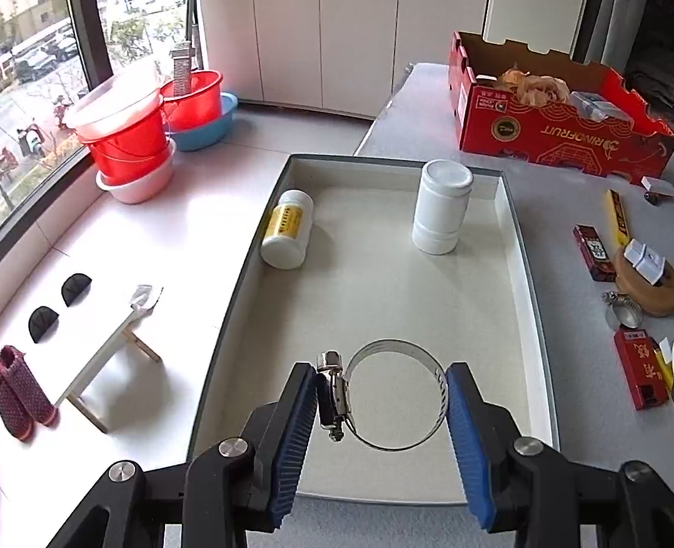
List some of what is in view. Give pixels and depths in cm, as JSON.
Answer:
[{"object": "hose clamp", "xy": [394, 393], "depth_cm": 23.6}, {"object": "tray", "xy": [515, 251], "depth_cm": 28.2}]

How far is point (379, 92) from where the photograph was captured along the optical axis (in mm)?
1307

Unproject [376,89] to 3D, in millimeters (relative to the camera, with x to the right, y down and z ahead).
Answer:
(131, -686, 1305)

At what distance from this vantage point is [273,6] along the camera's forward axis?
3.850ft

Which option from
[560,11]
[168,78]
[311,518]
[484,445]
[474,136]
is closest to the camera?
[484,445]

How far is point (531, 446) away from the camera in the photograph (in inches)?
2.82

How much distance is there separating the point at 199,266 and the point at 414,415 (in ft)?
3.059

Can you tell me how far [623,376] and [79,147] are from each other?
1696mm

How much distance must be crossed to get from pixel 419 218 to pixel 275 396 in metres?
0.168

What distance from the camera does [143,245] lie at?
110.7 cm

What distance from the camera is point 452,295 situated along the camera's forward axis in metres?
0.282

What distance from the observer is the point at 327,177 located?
0.365m

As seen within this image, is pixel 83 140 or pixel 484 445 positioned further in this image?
pixel 83 140

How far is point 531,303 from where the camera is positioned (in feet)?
0.796

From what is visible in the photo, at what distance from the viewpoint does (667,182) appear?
14.25 inches

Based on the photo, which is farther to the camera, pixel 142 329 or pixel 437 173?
pixel 142 329

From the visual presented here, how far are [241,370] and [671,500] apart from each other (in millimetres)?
244

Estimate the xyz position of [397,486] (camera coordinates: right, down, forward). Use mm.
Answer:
(33, 124, 198)
